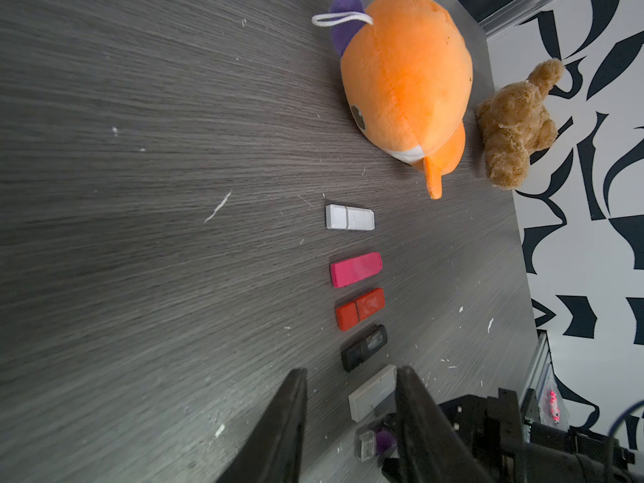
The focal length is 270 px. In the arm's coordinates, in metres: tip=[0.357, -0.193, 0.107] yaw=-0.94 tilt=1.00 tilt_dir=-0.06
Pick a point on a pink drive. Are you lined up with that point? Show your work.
Pink drive: at (351, 270)
Going straight down, the gripper lands at: (237, 352)
Error right in the picture ≈ 0.088 m
Error up in the picture ≈ 0.051 m
Picture right, in the arm's axes = (cos(yaw), sin(yaw)) = (cos(-0.94), sin(-0.94)) = (0.590, -0.808)
Picture up, in the arm's axes = (-sin(yaw), cos(yaw)) = (0.808, 0.590)
Move = error right × picture right + error up × picture up = 0.088 × (0.590, -0.808) + 0.051 × (0.808, 0.590) = (0.093, -0.041) m
Target = tip + move = (0.357, -0.193) + (0.093, -0.041) = (0.450, -0.234) m
Length of the move = √(0.093² + (-0.041)²) = 0.102 m
Lined up (within 0.02 m)? 0.102 ≥ 0.02, so no
